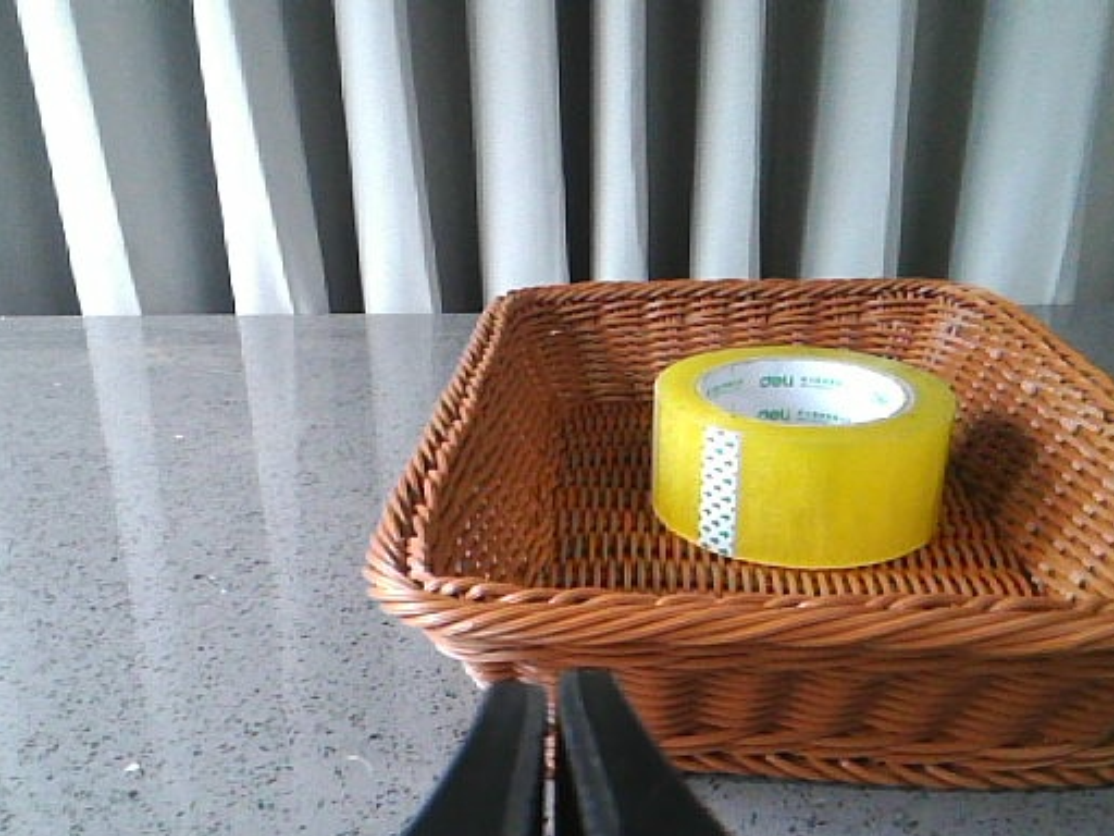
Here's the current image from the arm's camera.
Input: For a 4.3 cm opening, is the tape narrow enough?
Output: no
